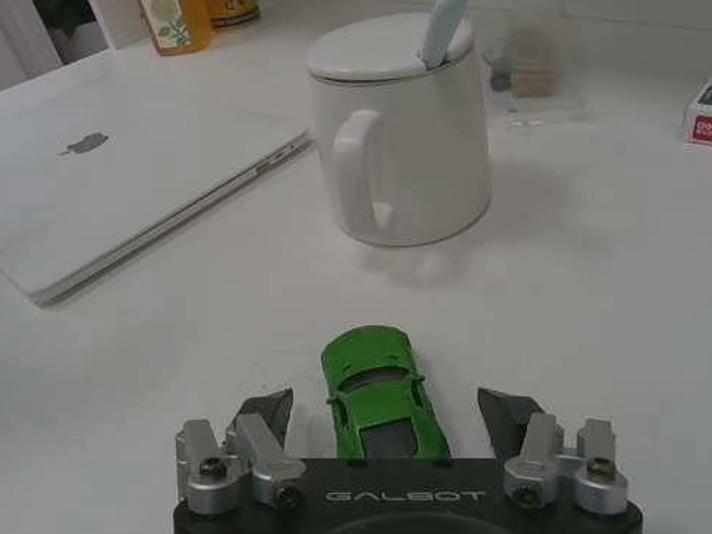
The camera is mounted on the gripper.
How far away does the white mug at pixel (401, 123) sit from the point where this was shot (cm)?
26.5 centimetres
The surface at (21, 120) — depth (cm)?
54.2 centimetres
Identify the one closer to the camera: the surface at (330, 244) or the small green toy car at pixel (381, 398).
the small green toy car at pixel (381, 398)
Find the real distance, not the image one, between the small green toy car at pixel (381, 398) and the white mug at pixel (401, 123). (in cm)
12.7 centimetres
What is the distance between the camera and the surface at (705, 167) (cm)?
32.1 centimetres
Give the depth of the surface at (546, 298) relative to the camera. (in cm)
26.3 centimetres
